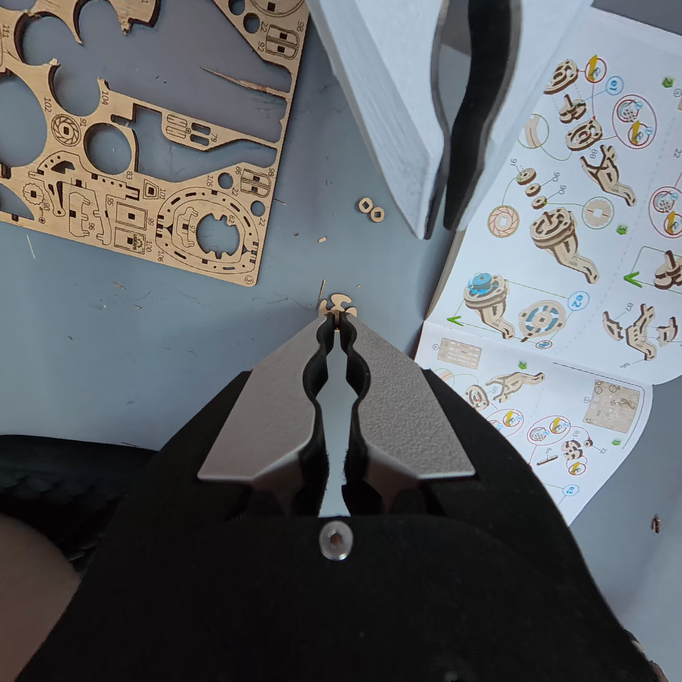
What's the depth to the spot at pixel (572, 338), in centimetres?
~15.3 centimetres
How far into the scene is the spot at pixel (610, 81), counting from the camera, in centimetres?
~13.1 centimetres
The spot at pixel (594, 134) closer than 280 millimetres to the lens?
yep
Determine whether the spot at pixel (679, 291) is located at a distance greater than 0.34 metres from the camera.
nope
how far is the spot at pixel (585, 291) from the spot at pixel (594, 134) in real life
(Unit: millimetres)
~72 millimetres
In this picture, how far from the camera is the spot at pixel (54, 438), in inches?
~7.5 inches
